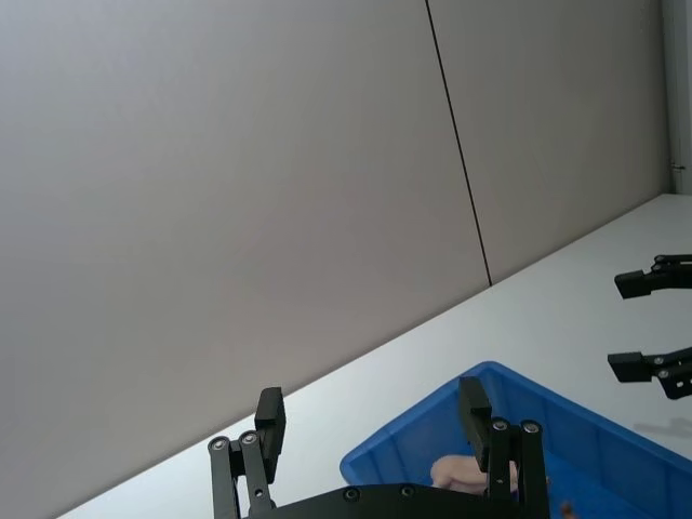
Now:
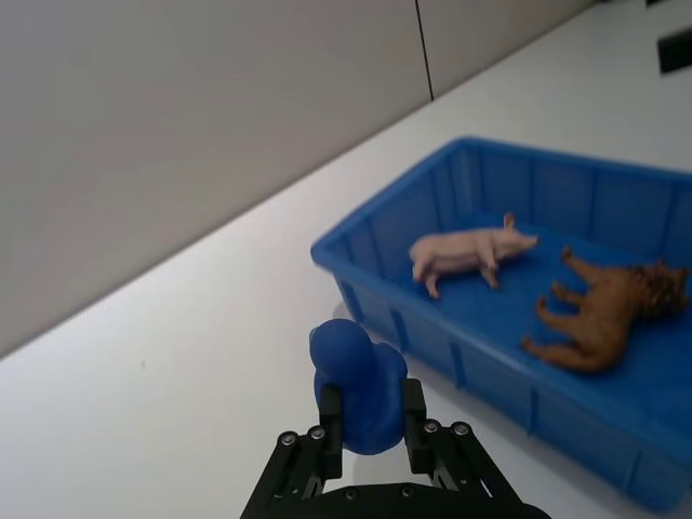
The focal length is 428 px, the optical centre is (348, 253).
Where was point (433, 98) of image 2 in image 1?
[491, 284]
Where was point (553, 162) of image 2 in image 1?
[561, 408]
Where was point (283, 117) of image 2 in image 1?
[350, 304]
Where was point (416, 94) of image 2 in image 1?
[474, 280]
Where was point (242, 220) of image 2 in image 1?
[306, 391]
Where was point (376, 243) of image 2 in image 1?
[401, 457]
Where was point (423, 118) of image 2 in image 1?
[479, 304]
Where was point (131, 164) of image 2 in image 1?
[223, 344]
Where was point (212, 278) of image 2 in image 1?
hidden
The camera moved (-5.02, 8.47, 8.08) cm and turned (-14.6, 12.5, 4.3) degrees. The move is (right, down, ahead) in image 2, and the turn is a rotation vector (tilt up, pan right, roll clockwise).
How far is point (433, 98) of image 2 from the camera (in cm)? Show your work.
Match in image 1: (491, 284)
Lens distortion: small
With the camera's turn undone = (491, 284) rotated by (14.6, -12.5, -4.3) degrees = (392, 168)
Parallax in y = 168 − 98 = 70 px
Pixels from centre = 168 − 253 = -85 px
Depth = (focal length × move down − pixels from centre × move ahead) / parallax = (428 × 8.47 − (-85) × 8.08) / 70 = (3625.16 − (-686.8)) / 70 = 4311.96 / 70 = 61.6 cm
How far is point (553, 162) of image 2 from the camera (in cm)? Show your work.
Match in image 1: (561, 408)
Lens distortion: small
With the camera's turn undone = (561, 408) rotated by (14.6, -12.5, -4.3) degrees = (452, 275)
Parallax in y = 275 − 162 = 113 px
Pixels from centre = 275 − 253 = 22 px
Depth = (focal length × move down − pixels from centre × move ahead) / parallax = (428 × 8.47 − 22 × 8.08) / 113 = (3625.16 − 177.76) / 113 = 3447.4 / 113 = 30.5 cm
